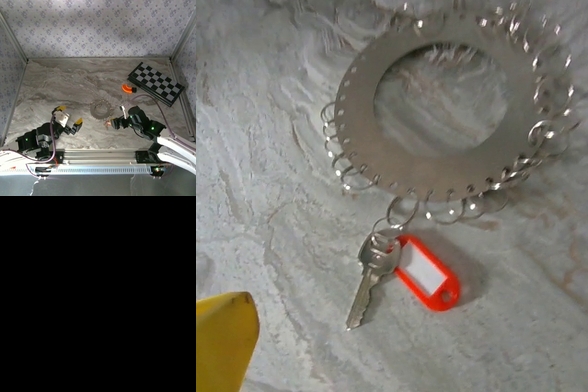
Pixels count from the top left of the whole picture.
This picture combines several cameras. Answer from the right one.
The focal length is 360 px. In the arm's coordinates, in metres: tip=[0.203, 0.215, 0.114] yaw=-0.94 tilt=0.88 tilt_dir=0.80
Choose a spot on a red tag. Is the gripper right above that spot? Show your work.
Red tag: at (427, 277)
Where the gripper would land: (473, 317)
Offset right in the image ≈ -0.023 m
Offset up in the image ≈ 0.021 m
Image right, in the arm's axes = (cos(yaw), sin(yaw)) = (cos(-0.94), sin(-0.94)) = (0.590, -0.808)
Image up, in the arm's axes = (-sin(yaw), cos(yaw)) = (0.808, 0.590)
Move = offset right · image right + offset up · image up = -0.023 · (0.590, -0.808) + 0.021 · (0.808, 0.590) = (0.003, 0.031) m
New position = tip + move = (0.203, 0.215) + (0.003, 0.031) = (0.206, 0.246) m
Distance to move = √(0.003² + 0.031²) = 0.031 m
Lined up (within 0.02 m)? 0.031 ≥ 0.02, so no
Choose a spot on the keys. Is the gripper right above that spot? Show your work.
Keys: at (370, 274)
Where the gripper would land: (473, 317)
Offset right in the image ≈ -0.055 m
Offset up in the image ≈ 0.023 m
Image right, in the arm's axes = (cos(yaw), sin(yaw)) = (cos(-0.94), sin(-0.94)) = (0.590, -0.808)
Image up, in the arm's axes = (-sin(yaw), cos(yaw)) = (0.808, 0.590)
Move = offset right · image right + offset up · image up = -0.055 · (0.590, -0.808) + 0.023 · (0.808, 0.590) = (-0.014, 0.058) m
New position = tip + move = (0.203, 0.215) + (-0.014, 0.058) = (0.189, 0.273) m
Distance to move = √((-0.014)² + 0.058²) = 0.060 m
Lined up (within 0.02 m)? 0.060 ≥ 0.02, so no
